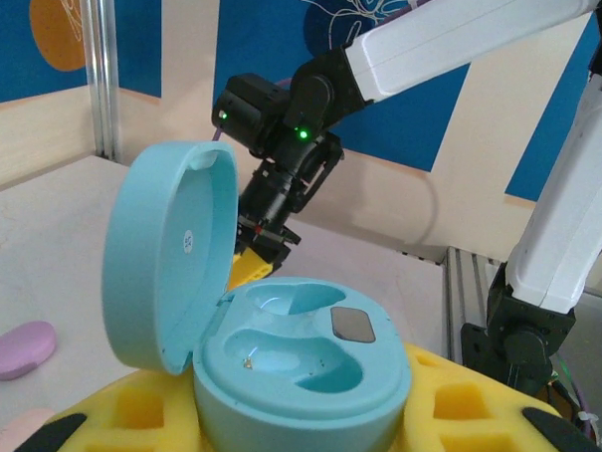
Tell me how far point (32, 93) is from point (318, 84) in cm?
57.0

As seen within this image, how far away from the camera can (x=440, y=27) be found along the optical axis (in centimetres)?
30.2

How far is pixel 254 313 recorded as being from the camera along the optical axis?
0.09 m

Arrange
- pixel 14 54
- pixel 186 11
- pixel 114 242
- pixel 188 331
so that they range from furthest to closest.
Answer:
pixel 186 11, pixel 14 54, pixel 188 331, pixel 114 242

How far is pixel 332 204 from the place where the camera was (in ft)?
2.48

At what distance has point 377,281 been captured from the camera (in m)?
0.59

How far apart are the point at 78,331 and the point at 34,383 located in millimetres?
68

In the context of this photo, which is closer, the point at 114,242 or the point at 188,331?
the point at 114,242

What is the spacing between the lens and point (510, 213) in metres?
0.66

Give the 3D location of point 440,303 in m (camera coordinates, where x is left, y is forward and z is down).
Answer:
(-0.205, 0.576, 0.113)

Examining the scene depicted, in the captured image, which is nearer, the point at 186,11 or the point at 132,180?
the point at 132,180

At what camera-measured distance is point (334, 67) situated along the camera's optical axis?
33.8 centimetres

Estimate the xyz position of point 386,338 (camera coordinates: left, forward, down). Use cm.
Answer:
(-1.8, 8.2, 2.3)

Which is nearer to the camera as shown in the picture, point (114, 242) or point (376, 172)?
point (114, 242)

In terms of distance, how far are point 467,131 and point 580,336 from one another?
348 mm

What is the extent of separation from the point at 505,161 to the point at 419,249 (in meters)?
0.21

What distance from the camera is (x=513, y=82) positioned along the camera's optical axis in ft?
1.89

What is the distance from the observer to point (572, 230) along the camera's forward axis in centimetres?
32.4

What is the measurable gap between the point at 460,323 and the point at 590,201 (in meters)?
0.28

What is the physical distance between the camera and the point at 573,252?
32.9cm

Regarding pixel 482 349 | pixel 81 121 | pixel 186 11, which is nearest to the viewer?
pixel 482 349

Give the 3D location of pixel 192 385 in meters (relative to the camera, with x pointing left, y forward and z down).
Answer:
(0.021, 0.075, 0.031)

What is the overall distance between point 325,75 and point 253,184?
130 millimetres
